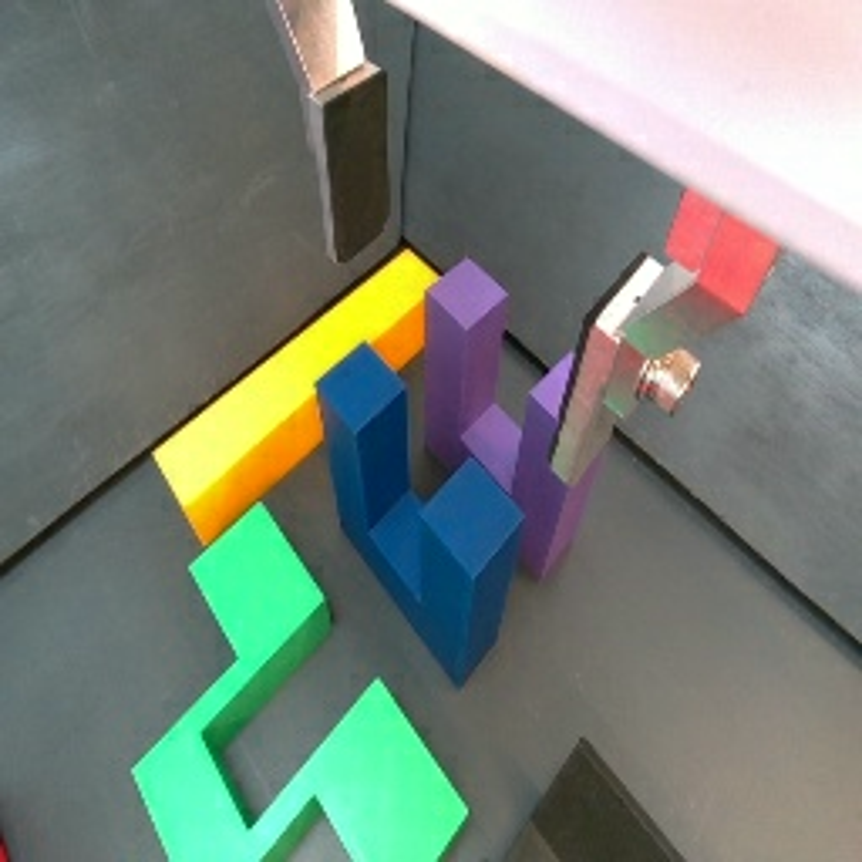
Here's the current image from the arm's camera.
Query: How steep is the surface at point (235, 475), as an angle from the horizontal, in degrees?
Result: approximately 89 degrees
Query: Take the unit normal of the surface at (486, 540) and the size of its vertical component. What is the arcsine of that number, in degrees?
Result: approximately 90 degrees
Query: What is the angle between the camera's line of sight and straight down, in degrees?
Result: approximately 38 degrees
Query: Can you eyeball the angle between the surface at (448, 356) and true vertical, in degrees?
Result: approximately 2 degrees
